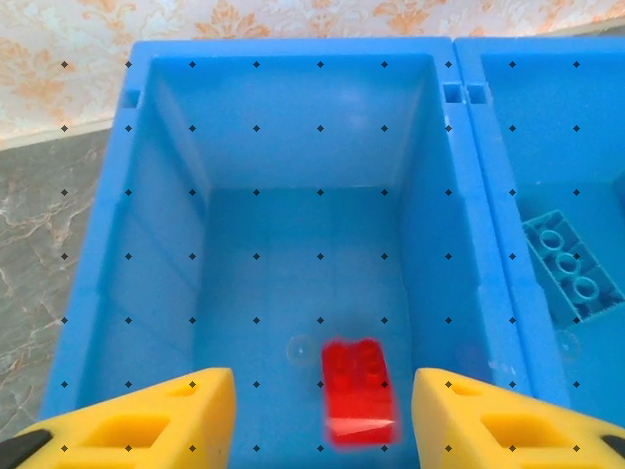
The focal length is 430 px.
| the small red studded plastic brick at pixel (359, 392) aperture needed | 3.4 centimeters. |
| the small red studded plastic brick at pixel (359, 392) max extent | 5.3 centimeters. |
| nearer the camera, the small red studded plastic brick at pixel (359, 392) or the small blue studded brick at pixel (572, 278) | The small red studded plastic brick. |
